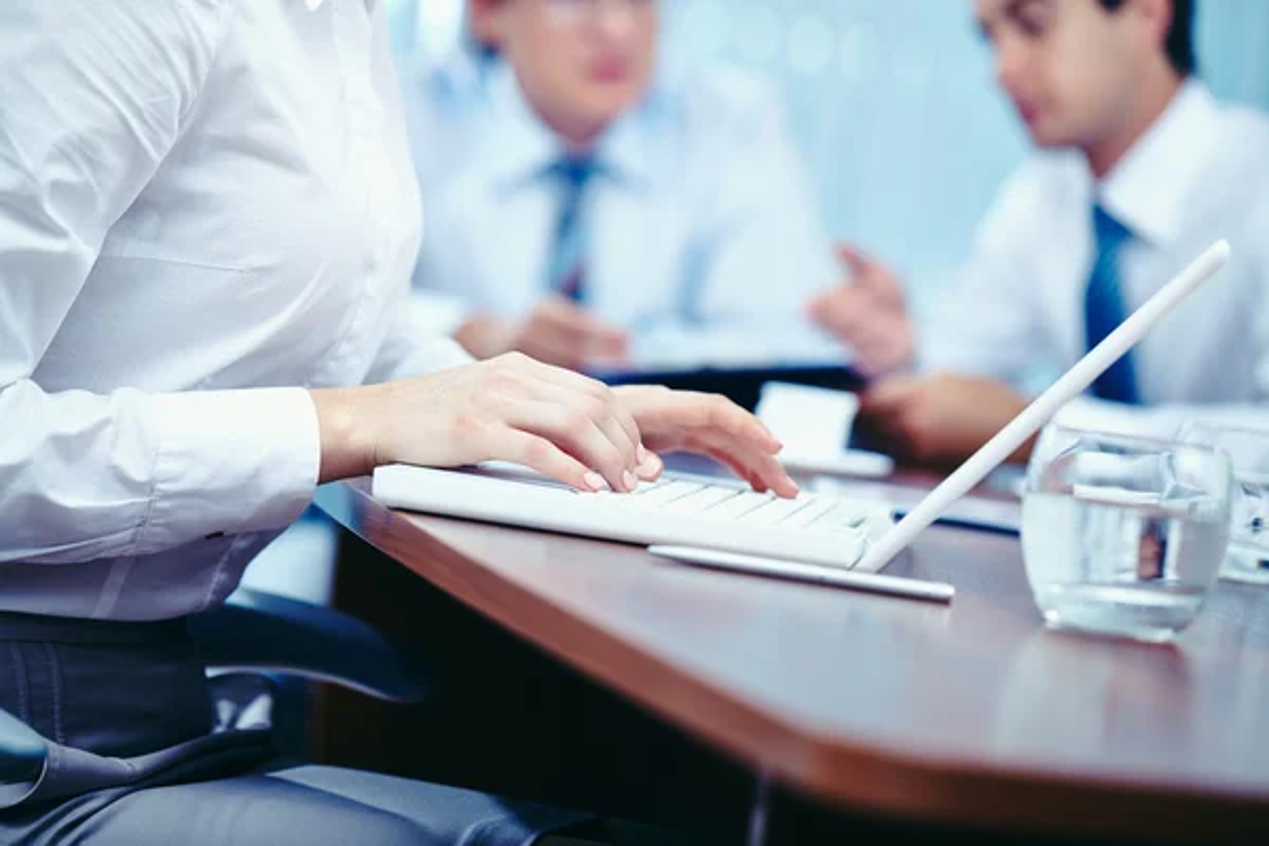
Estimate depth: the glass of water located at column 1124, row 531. About 35.4 inches from the camera.
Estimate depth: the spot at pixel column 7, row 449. About 40.3 inches from the camera.
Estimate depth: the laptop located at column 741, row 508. About 43.2 inches from the camera.
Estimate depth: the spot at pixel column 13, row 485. About 40.5 inches from the camera.
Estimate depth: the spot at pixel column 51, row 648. About 43.9 inches from the camera.
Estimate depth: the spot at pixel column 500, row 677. About 56.8 inches from the camera.
